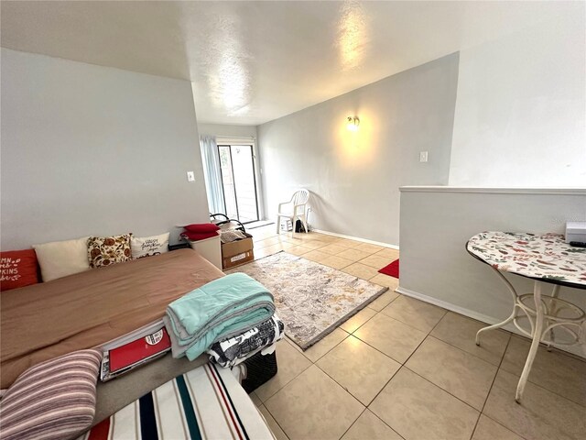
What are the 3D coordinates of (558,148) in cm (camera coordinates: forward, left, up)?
(207, -242, 65)

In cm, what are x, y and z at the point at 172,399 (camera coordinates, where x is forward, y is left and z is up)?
(83, 44, -65)

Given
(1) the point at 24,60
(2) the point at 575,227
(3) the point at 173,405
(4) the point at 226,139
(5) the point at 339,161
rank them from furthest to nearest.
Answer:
(4) the point at 226,139, (5) the point at 339,161, (1) the point at 24,60, (2) the point at 575,227, (3) the point at 173,405

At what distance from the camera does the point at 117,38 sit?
1789mm

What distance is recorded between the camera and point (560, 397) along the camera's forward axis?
120 cm

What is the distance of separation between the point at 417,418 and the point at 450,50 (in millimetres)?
3203

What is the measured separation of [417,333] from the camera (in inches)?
67.9

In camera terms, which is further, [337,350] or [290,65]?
[290,65]

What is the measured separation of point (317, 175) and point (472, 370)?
11.4 ft

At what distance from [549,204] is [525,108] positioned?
1.37m

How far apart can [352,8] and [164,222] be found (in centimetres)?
268

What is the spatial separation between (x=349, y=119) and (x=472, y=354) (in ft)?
10.3

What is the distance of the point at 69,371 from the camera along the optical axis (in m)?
0.85

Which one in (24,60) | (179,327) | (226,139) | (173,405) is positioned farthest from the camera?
(226,139)

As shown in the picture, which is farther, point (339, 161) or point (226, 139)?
point (226, 139)

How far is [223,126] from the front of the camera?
5062 millimetres

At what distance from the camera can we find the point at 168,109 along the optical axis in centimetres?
256

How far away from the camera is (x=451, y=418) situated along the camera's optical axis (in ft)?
3.76

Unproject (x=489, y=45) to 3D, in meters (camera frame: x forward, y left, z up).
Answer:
(2.24, -1.93, 1.71)

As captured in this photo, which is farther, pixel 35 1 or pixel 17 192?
pixel 17 192

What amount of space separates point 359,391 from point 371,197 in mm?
2738

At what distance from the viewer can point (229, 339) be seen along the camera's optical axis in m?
1.03

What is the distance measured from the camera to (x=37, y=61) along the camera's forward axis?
6.27 feet
